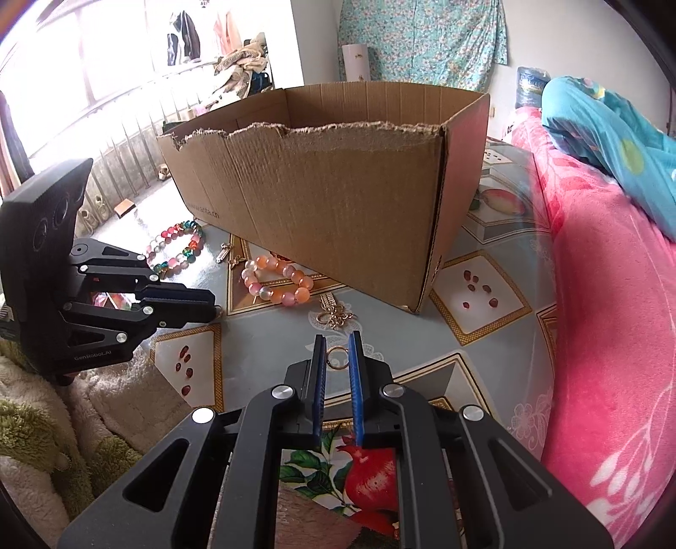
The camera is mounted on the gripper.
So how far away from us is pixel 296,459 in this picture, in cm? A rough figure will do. 11 cm
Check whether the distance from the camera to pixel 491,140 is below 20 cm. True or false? False
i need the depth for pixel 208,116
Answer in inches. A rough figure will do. 10 in
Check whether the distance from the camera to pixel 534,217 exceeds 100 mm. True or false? True
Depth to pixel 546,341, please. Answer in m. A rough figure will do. 0.13 m
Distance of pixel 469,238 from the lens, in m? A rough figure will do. 0.20 m
